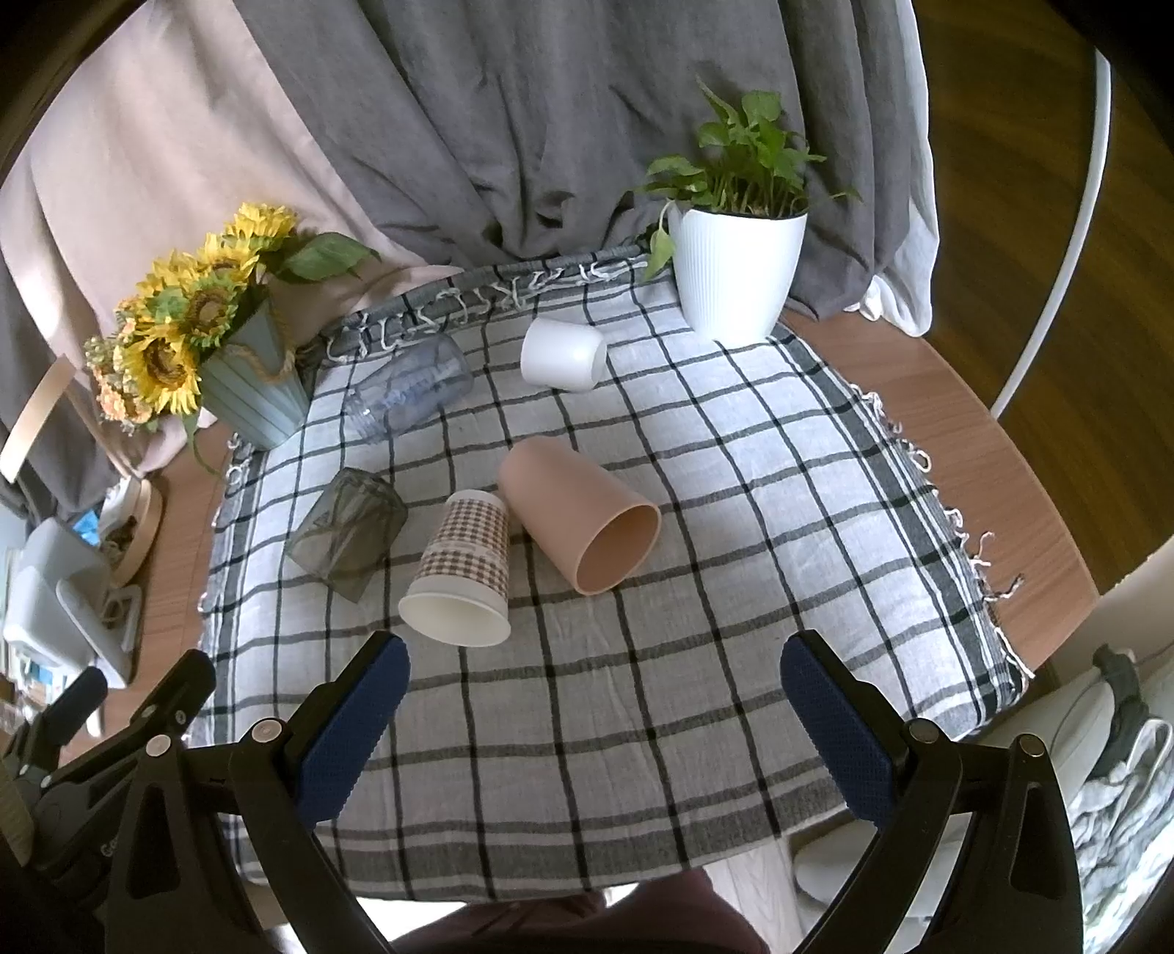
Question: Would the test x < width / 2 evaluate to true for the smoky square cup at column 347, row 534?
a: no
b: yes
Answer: b

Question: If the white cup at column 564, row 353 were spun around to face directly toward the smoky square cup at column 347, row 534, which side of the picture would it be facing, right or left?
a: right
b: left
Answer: b

